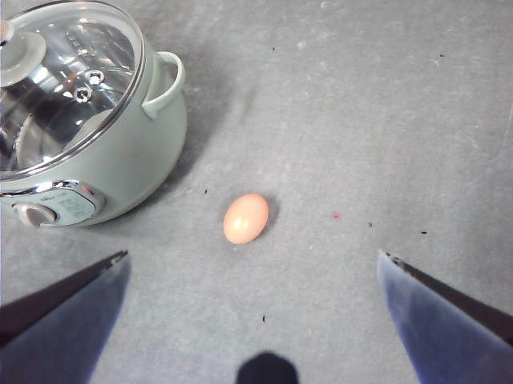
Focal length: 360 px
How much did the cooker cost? The photo can't show that.
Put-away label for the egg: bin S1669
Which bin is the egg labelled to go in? Bin S1669
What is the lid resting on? The clear lid is resting on the pale green pot.
I'm about to grab the egg at (245, 218). How wide is it? A rough figure will do. Write numbers in words. five centimetres
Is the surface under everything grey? Yes, the surface is grey.
